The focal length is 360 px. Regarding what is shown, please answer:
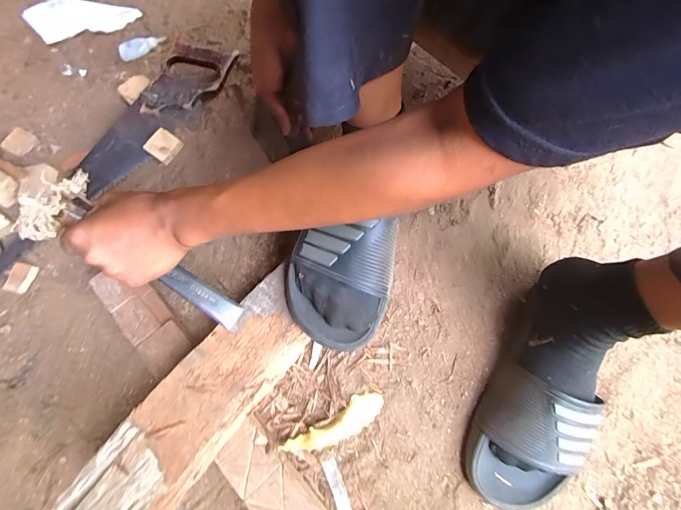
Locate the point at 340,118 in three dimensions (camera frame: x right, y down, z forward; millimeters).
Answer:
(0, -89, 238)

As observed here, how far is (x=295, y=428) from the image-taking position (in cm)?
40.7

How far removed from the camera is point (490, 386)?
415mm

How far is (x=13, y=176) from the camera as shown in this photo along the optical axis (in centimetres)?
53.4

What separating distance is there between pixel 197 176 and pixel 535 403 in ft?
1.673

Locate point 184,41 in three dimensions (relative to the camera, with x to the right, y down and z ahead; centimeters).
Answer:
(-24.4, -33.3, 56.7)

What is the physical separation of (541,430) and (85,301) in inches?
22.27

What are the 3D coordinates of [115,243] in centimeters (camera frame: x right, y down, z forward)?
(-19.1, -1.0, 30.9)

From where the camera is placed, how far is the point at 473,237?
0.481m

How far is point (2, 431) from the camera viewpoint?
0.438m

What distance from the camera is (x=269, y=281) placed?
1.288 feet

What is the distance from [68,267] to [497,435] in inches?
23.08

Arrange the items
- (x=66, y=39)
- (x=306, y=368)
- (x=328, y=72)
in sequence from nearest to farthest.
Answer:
(x=328, y=72) < (x=306, y=368) < (x=66, y=39)

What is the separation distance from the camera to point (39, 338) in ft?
1.544

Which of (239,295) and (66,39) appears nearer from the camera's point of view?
(239,295)

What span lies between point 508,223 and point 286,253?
29.9cm

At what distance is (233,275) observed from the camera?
1.579 feet

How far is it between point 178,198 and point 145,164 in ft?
1.008

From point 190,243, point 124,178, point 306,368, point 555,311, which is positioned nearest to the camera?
point 190,243

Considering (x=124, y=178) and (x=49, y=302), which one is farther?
(x=124, y=178)

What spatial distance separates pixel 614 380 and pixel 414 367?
24.1 cm

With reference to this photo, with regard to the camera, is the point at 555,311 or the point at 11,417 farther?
the point at 11,417

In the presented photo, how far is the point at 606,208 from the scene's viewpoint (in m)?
0.492
